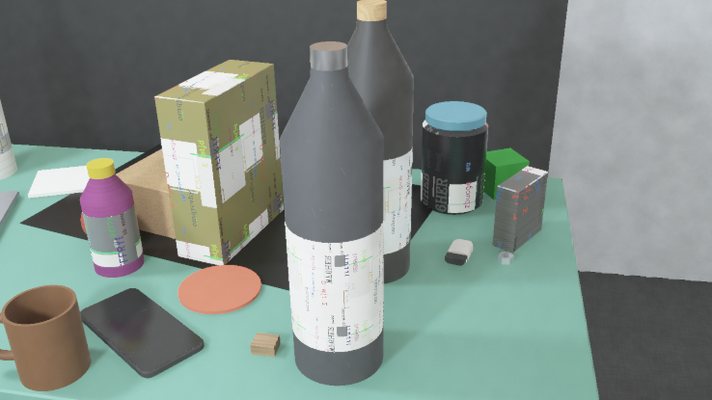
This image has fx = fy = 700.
Looking through the camera, the plug at (x=459, y=252) is about 84.4 cm away.
Relative to the camera, the box at (x=221, y=158) sits at a depth of 80.2 cm.
In this photo, of the bottle at (x=111, y=222) and pixel (x=328, y=212), the more distant one is the bottle at (x=111, y=222).
Checking pixel (x=26, y=366) against pixel (x=136, y=318), the farther from the camera turns out to be pixel (x=136, y=318).
The distance from the camera to pixel (x=168, y=339) is 71.0 cm.
